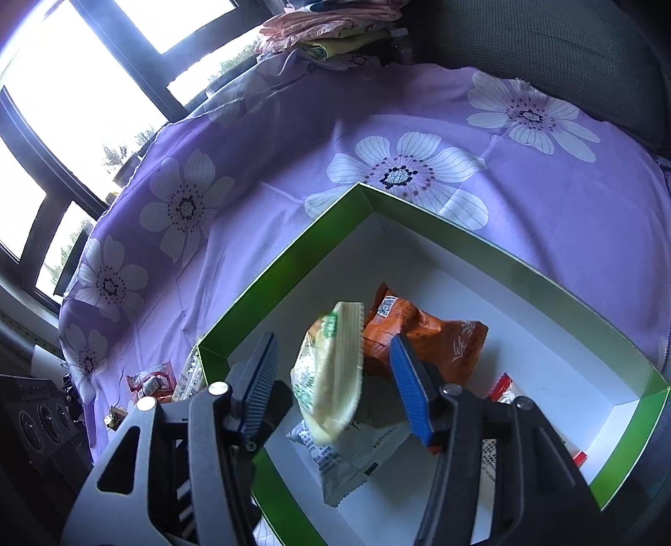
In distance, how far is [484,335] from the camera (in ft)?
0.466

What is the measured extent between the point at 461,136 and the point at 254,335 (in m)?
0.364

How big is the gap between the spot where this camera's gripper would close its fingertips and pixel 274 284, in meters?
0.099

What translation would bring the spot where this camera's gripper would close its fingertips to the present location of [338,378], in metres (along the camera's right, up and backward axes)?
(-0.001, -0.011, 0.017)

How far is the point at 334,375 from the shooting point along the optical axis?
113 mm

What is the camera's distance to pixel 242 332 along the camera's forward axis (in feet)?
0.697

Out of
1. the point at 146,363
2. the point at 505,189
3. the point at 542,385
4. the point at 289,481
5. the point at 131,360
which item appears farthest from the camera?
the point at 131,360

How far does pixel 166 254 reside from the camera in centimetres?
48.6

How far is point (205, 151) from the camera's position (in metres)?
0.440

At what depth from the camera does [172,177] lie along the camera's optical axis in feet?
1.467

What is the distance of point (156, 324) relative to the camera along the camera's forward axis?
39.0 centimetres

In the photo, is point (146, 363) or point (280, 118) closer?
point (146, 363)

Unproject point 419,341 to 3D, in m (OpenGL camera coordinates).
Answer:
(0.047, -0.039, -0.138)

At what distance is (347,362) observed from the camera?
11.3 centimetres

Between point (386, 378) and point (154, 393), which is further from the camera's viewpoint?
point (154, 393)

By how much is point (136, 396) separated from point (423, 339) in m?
0.379

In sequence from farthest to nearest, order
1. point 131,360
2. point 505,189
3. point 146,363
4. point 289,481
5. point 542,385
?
point 131,360
point 146,363
point 505,189
point 289,481
point 542,385

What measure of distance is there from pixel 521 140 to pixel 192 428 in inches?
16.66

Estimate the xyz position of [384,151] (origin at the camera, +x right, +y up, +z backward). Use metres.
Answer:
(0.069, 0.179, -0.343)

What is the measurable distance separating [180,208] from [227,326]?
1.354ft

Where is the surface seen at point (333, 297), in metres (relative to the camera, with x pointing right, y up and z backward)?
(-0.003, -0.022, -0.240)

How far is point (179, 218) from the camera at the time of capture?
1.565 feet

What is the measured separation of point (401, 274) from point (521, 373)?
5.09 inches

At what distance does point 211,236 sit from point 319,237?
0.283m

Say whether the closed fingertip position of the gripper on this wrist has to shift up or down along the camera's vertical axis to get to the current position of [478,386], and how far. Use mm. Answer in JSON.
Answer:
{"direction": "down", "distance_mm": 40}

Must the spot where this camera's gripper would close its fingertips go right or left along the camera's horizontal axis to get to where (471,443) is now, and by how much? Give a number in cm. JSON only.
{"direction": "right", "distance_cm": 3.5}

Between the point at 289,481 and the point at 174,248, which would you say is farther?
the point at 174,248
